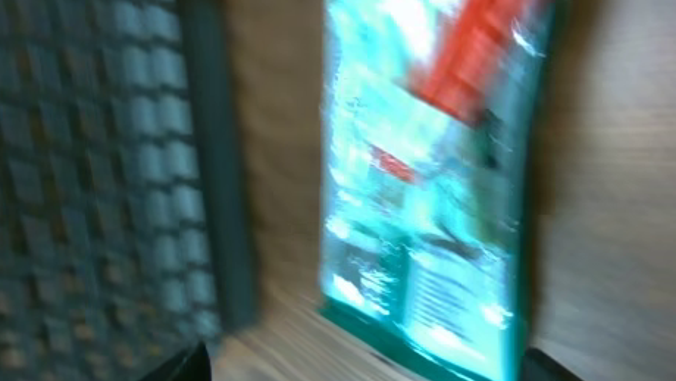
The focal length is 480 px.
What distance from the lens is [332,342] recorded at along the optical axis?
353 mm

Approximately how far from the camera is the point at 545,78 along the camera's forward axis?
0.613ft

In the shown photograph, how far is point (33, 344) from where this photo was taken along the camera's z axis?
33.1 centimetres

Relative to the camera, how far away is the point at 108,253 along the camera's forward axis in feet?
1.183

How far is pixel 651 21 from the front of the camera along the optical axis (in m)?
0.154

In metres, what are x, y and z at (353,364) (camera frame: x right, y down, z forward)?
(0.011, 0.123, 0.336)

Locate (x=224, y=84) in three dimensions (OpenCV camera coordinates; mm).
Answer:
(-96, -90, 410)

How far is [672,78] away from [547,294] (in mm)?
99

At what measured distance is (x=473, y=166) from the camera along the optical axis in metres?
0.193

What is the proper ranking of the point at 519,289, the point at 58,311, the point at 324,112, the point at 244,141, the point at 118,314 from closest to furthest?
1. the point at 519,289
2. the point at 324,112
3. the point at 58,311
4. the point at 118,314
5. the point at 244,141

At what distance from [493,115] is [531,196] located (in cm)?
4.2

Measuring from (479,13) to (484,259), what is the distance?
10.3 centimetres

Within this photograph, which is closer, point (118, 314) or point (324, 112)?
point (324, 112)

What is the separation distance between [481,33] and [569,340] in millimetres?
133

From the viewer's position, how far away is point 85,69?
1.136 ft

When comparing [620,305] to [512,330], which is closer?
[620,305]

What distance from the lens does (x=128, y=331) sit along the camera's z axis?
0.374 meters

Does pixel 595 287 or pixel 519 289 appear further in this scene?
pixel 519 289

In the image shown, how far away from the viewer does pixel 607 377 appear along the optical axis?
187mm

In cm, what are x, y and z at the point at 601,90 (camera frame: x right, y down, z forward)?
(9.8, -3.7, 17.1)

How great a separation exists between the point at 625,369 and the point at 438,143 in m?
0.116

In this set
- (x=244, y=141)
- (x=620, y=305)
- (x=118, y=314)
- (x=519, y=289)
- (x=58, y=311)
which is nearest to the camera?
(x=620, y=305)

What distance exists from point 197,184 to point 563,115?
0.302m
